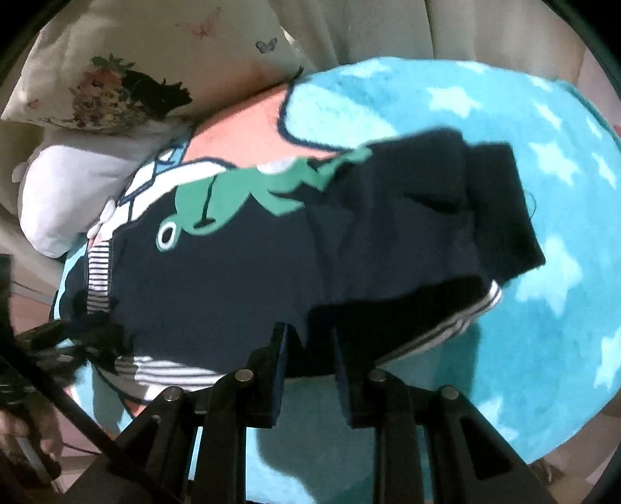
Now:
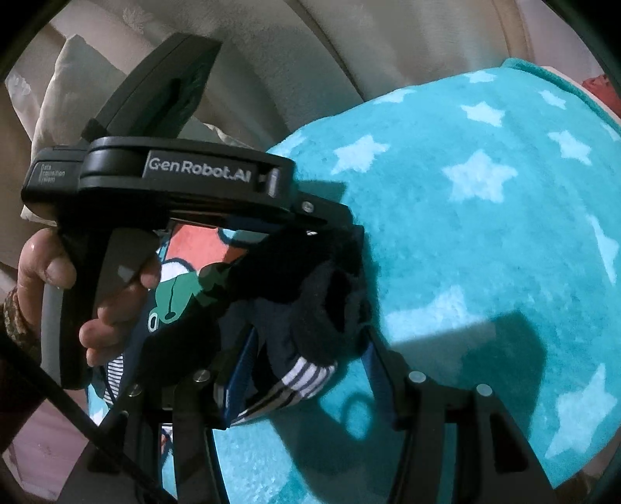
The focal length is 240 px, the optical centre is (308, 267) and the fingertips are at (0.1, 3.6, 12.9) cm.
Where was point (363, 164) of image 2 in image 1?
[462, 111]
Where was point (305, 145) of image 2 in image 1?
[390, 73]
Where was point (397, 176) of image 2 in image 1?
[495, 132]
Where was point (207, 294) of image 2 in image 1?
[283, 196]
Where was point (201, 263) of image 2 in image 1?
[251, 161]
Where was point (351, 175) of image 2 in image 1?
[451, 116]
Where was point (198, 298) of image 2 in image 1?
[263, 200]
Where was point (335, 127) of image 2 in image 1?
[421, 68]
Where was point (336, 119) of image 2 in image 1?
[419, 62]
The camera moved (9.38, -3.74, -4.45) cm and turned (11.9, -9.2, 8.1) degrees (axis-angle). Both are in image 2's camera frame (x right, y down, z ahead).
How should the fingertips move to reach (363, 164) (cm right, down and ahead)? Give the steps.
Match in image 1: (462, 111)
Lens distortion: too large to triangulate
Depth by eye ≈ 19.7 cm
Right of the camera ≈ 5.0 cm
Down from the camera ≈ -9.2 cm
From the fingertips = (right, down, depth) − fingertips = (5.0, -9.2, 19.7) − (0.1, 3.6, 12.9) = (4.9, -12.8, 6.8) cm
Between the fingers? no
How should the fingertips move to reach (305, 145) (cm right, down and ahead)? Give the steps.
Match in image 1: (390, 73)
Lens distortion: too large to triangulate
Depth by eye ≈ 24.9 cm
Right of the camera ≈ -0.4 cm
Down from the camera ≈ -13.9 cm
From the fingertips = (right, down, depth) − fingertips = (-0.4, -13.9, 24.9) − (0.1, 3.6, 12.9) = (-0.5, -17.5, 12.0) cm
Between the fingers? no
